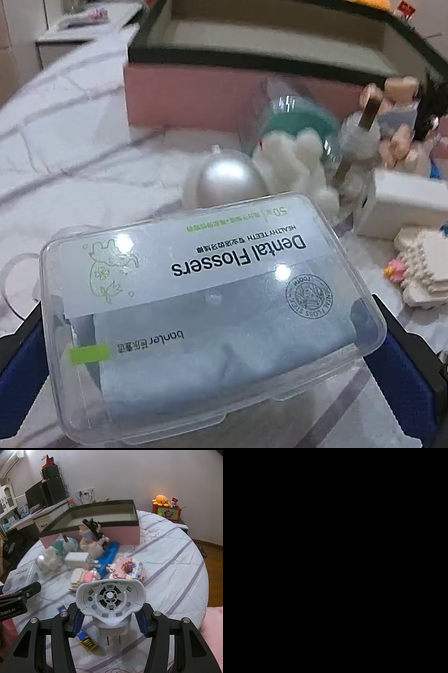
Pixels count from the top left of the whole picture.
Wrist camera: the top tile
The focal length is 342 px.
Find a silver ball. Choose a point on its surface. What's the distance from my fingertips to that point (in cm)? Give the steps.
Where the fingertips would meet: at (206, 290), depth ≈ 13.1 cm
Silver ball: at (226, 183), depth ≈ 14.9 cm
Forward = object depth - fingertip depth = 14.9 - 13.1 = 1.8 cm
Right of the fingertips ≈ 0.9 cm
Down from the fingertips ≈ -4.3 cm
Distance = √(forward² + right² + down²) = √(1.8² + 0.9² + (-4.3)²) = 4.7 cm
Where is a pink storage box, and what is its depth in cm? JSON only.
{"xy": [269, 58], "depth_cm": 19.3}
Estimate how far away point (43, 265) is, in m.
0.091
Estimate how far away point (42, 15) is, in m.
1.006
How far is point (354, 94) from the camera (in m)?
0.203
